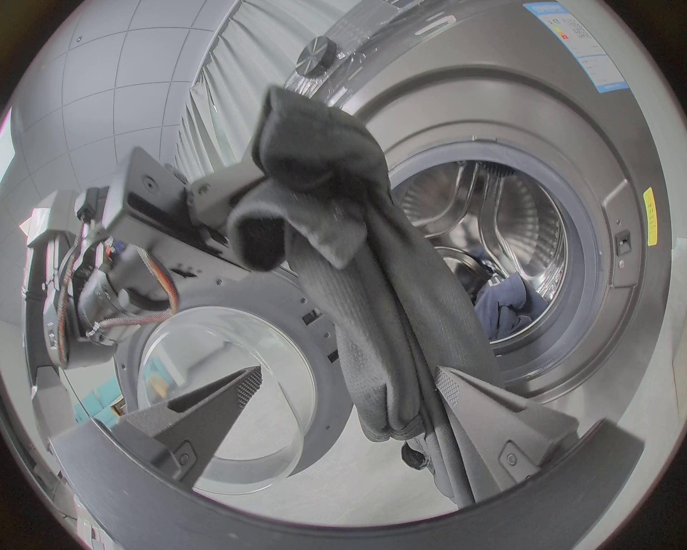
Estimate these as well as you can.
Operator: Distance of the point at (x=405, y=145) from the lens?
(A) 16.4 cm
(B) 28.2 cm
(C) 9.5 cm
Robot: (A)
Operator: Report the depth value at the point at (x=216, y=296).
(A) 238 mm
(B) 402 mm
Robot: (A)
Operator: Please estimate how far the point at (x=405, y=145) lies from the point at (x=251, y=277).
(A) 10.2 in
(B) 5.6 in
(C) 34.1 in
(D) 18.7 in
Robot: (A)
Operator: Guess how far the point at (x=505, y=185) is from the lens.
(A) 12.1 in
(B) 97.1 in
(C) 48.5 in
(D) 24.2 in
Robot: (A)
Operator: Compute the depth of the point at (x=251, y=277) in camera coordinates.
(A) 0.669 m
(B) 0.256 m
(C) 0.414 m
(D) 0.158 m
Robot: (B)
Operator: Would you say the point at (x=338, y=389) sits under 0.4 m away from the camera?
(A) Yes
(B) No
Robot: (A)
